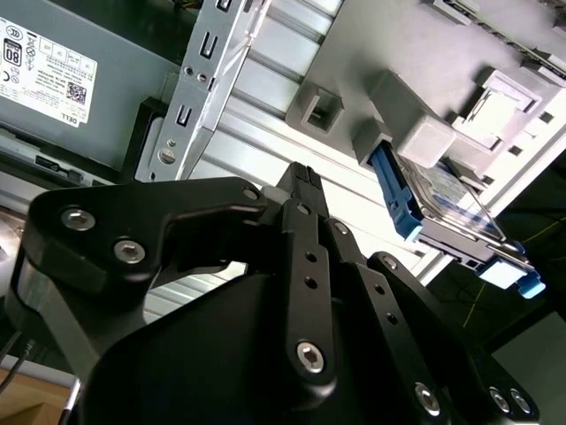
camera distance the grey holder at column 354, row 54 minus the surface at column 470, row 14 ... 43 millimetres
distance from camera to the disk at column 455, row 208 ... 267 millimetres
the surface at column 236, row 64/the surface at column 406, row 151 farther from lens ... the surface at column 236, row 64
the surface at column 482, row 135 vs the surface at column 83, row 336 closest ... the surface at column 83, row 336
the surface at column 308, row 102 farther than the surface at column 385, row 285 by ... 218 millimetres
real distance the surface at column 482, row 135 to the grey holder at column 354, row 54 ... 149 millimetres
